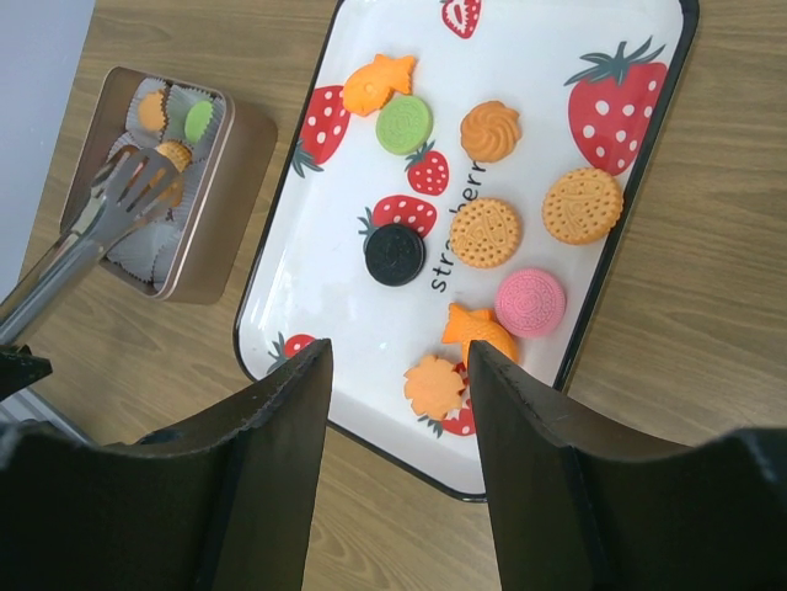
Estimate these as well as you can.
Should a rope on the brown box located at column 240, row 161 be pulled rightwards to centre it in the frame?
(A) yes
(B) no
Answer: (A)
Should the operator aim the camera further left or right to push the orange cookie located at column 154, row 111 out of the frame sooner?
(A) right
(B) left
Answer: (A)
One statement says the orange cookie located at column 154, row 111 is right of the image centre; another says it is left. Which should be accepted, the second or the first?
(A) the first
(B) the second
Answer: (B)
